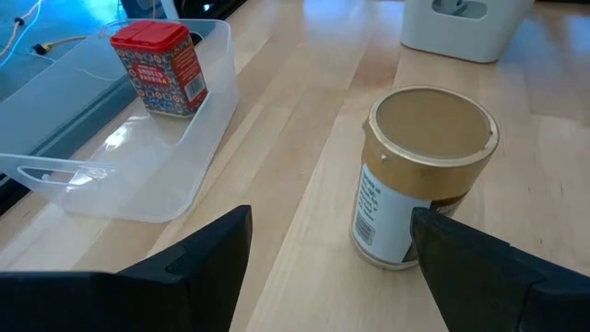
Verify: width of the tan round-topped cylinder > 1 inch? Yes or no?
Yes

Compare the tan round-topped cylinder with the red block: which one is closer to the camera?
The tan round-topped cylinder

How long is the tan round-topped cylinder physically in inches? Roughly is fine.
5 inches

